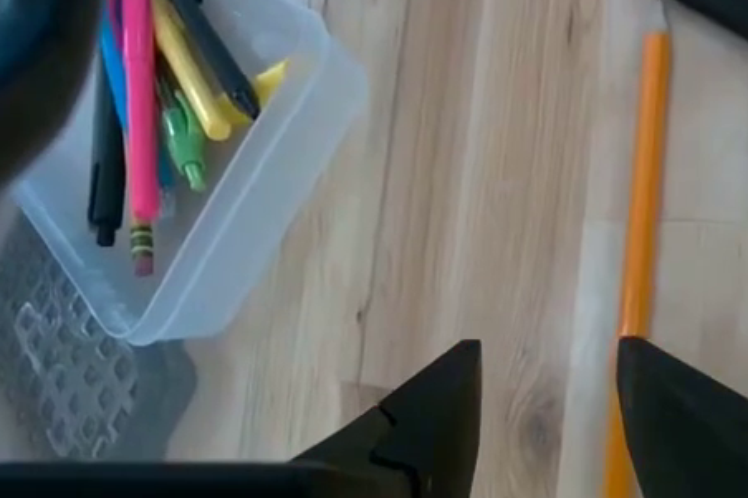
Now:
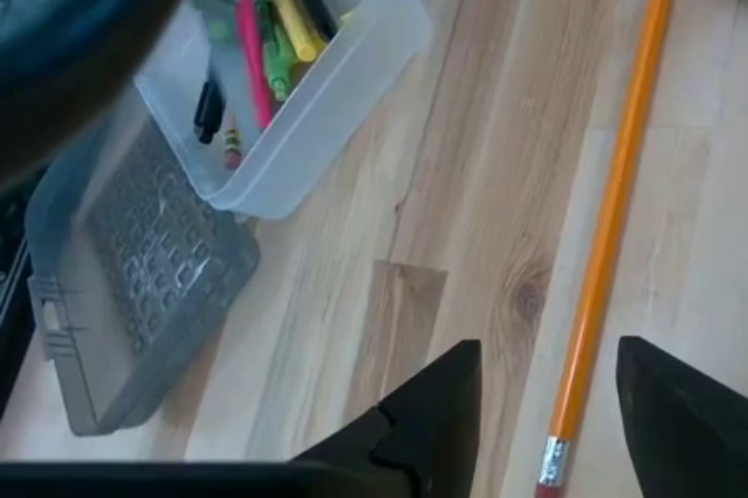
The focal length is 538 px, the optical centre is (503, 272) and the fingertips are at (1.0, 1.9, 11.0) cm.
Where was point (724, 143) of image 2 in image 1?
out of view
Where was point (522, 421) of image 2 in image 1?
out of view
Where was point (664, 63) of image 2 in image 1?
[672, 139]
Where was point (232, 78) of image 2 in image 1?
[127, 160]
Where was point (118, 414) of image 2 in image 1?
out of view
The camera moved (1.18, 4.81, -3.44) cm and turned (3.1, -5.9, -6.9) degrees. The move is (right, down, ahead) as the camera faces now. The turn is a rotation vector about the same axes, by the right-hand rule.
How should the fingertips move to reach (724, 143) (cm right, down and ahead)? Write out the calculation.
Same point in image 1: out of view, so can't triangulate
Depth: about 16.5 cm
Right of the camera = (x - centre x) * depth / focal length = (724 - 503) * 16.5 / 538 = 6.8 cm
Down from the camera = (y - centre y) * depth / focal length = (143 - 272) * 16.5 / 538 = -4.0 cm
Offset = (right, down, depth) - fingertips = (6.8, -4.0, 16.5) - (1.0, 1.9, 11.0) = (5.8, -5.9, 5.5) cm
Would the fingertips close on that exact spot? no
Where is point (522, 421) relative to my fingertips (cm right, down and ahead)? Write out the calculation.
Same point in image 1: out of view, so can't triangulate
Depth: about 17.6 cm
Right of the camera = (x - centre x) * depth / focal length = (522 - 503) * 17.6 / 538 = 0.6 cm
Down from the camera = (y - centre y) * depth / focal length = (421 - 272) * 17.6 / 538 = 4.9 cm
Offset = (right, down, depth) - fingertips = (0.6, 4.9, 17.6) - (1.0, 1.9, 11.0) = (-0.4, 3.0, 6.6) cm
Would the fingertips close on that exact spot? no
